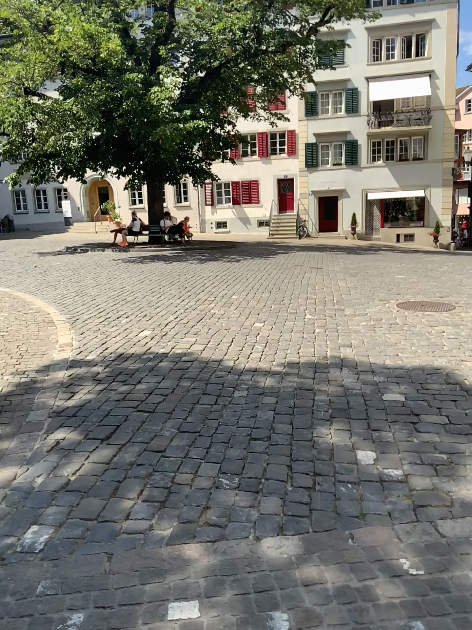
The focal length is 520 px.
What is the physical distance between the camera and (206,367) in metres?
4.89

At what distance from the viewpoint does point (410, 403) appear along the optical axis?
3918mm

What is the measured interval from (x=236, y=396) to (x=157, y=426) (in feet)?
2.52

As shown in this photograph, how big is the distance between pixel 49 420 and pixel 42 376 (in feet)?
3.55

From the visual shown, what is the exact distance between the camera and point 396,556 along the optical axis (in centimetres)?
223

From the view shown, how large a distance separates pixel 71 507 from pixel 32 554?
0.38 metres

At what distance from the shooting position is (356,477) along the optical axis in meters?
2.91

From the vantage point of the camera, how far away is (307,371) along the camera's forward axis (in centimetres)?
468

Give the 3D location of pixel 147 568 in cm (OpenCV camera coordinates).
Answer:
(-37, 107, 219)

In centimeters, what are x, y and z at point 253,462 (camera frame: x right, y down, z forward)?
(10, 89, 310)

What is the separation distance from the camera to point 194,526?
2.49 m

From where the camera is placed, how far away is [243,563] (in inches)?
87.0

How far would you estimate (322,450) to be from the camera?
324 cm

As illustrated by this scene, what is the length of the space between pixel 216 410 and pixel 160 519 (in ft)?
4.47

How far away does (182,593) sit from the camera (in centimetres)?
203

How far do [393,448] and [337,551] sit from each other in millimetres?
1128

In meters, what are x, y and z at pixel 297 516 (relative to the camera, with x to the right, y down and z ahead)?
(0.30, 0.99, 2.56)
